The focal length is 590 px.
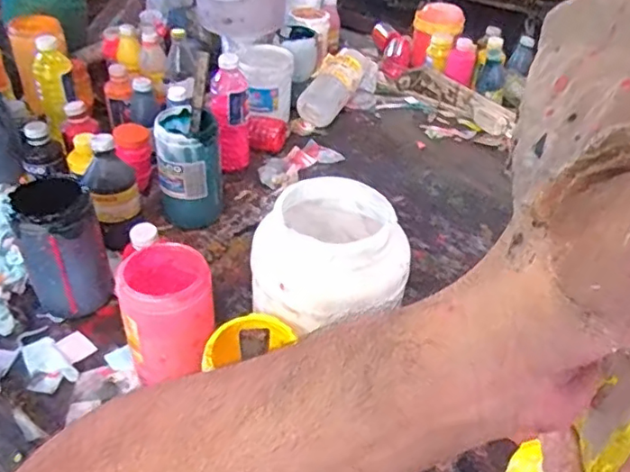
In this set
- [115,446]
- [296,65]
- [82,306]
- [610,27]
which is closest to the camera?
[610,27]

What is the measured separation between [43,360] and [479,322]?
2.110ft

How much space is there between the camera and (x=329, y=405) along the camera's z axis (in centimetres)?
22.4

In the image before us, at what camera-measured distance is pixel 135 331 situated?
2.001 ft

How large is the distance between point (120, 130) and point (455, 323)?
0.791 meters

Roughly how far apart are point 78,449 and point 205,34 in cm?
114.4

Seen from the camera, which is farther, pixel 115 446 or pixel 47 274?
pixel 47 274

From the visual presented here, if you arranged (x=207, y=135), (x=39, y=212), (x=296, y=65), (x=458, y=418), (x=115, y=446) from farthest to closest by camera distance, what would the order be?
1. (x=296, y=65)
2. (x=207, y=135)
3. (x=39, y=212)
4. (x=115, y=446)
5. (x=458, y=418)

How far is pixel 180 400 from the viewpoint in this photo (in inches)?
10.33

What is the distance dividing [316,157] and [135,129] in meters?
0.326

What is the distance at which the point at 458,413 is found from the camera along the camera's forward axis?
0.700ft

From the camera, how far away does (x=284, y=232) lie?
54.9cm

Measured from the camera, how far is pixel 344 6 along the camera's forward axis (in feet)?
6.593

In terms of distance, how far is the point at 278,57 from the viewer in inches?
43.77

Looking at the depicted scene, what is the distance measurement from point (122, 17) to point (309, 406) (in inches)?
52.43

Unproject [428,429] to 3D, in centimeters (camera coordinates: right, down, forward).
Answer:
(4.2, 7.2, 21.9)

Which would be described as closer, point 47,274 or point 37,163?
point 47,274

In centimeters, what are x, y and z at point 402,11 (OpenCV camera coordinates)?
(29.0, -74.6, 195.3)

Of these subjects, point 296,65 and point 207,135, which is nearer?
point 207,135

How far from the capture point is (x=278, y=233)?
0.557 m

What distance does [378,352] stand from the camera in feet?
0.717

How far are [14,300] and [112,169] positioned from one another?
8.60 inches

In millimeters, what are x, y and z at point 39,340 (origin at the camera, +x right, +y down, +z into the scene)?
(-341, 130, 738)
